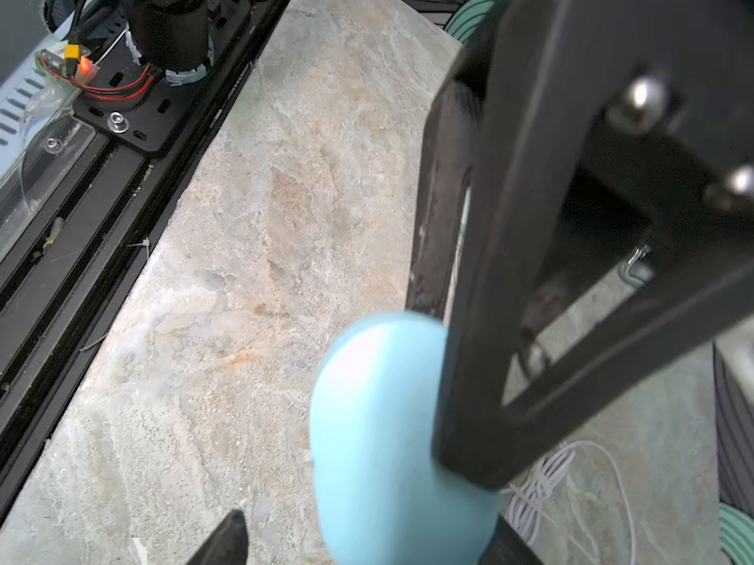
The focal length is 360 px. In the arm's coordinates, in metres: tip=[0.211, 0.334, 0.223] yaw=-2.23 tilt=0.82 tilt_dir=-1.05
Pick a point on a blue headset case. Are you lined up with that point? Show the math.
Blue headset case: pixel (385, 449)
Spot straight below the gripper: (354, 527)
Offset right in the image ≈ -0.007 m, ignoring height (the point only appears right of the landing spot because of the viewpoint)
Offset up in the image ≈ 0.020 m
Image right, in the arm's axes = (cos(yaw), sin(yaw)) = (cos(-2.23), sin(-2.23)) = (-0.612, -0.790)
Image up, in the arm's axes = (-sin(yaw), cos(yaw)) = (0.790, -0.612)
Move = offset right · image right + offset up · image up = -0.007 · (-0.612, -0.790) + 0.020 · (0.790, -0.612) = (0.020, -0.007) m
New position = tip + move = (0.211, 0.334) + (0.020, -0.007) = (0.231, 0.327) m
Distance to move = √(0.020² + (-0.007)²) = 0.021 m
Lined up (within 0.02 m)? 0.021 ≥ 0.02, so no
